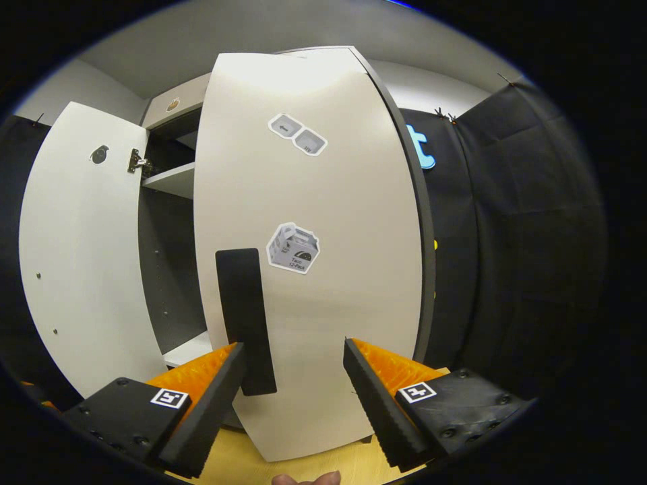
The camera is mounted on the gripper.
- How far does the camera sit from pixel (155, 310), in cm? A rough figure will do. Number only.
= 33
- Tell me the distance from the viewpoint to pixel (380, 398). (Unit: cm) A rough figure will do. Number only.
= 7
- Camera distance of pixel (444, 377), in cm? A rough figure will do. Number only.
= 7
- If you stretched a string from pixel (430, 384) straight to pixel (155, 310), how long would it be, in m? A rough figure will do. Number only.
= 0.49
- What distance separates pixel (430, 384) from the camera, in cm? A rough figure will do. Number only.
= 7
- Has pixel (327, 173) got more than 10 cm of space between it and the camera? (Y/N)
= Y
